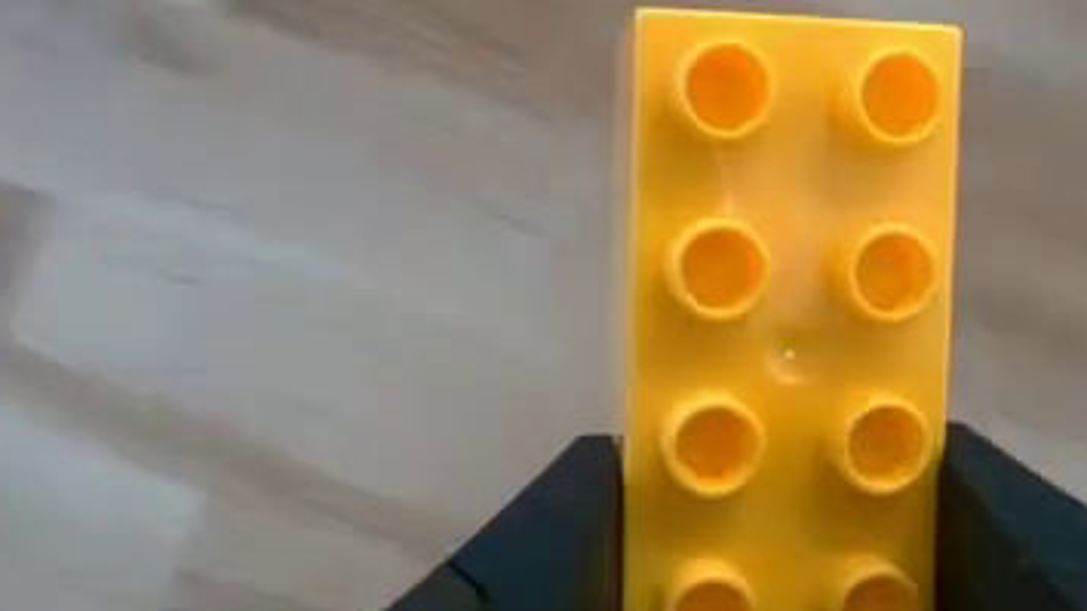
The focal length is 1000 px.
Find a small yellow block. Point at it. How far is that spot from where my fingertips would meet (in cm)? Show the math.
Where the fingertips would meet: pixel (762, 472), depth: about 10.9 cm
Small yellow block: pixel (793, 105), depth: about 9.1 cm
Ahead = object depth - fingertip depth = 9.1 - 10.9 = -1.8 cm
Right of the fingertips: about 0.1 cm
Down from the fingertips: about -3.6 cm
Distance = sqrt(ahead^2 + right^2 + down^2) = sqrt((-1.8)^2 + 0.1^2 + (-3.6)^2) = 4.0 cm
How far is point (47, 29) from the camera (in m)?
0.199
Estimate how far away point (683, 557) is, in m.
0.091
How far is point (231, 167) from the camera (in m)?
0.194
